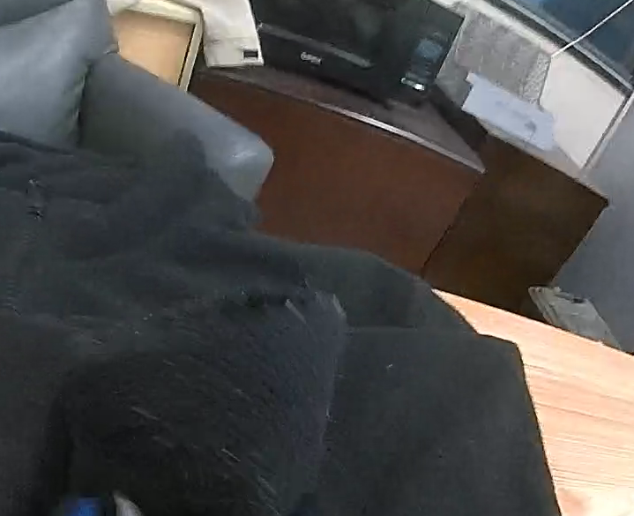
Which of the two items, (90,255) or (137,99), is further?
(137,99)

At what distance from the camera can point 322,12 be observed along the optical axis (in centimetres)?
110.5

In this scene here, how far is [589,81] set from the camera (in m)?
1.672

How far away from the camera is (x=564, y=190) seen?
1.447 meters

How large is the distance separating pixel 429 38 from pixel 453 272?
0.683 metres

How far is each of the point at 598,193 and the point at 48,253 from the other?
1.577 meters

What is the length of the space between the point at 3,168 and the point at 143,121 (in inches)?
17.37

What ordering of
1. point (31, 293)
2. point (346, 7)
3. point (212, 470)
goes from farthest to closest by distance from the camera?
point (346, 7) > point (31, 293) > point (212, 470)

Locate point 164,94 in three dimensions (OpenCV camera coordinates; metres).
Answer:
(-0.205, -0.239, 0.732)

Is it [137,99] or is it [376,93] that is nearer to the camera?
[137,99]

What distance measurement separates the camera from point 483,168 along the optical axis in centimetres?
130.3

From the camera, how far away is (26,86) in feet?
2.379

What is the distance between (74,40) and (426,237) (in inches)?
37.29

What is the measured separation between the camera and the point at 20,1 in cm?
67.9

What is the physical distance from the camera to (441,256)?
4.992 feet

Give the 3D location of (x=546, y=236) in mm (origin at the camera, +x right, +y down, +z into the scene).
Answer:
(693, -90, 1542)

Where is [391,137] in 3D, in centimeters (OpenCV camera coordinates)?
(17.1, -27.1, 118.7)

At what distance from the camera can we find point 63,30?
2.490 feet

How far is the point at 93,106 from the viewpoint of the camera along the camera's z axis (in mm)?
765

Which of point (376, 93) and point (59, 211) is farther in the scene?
point (376, 93)

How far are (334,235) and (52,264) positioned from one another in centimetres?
109.6

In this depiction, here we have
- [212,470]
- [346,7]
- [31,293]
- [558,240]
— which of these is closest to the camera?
[212,470]

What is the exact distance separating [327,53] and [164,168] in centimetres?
93.1
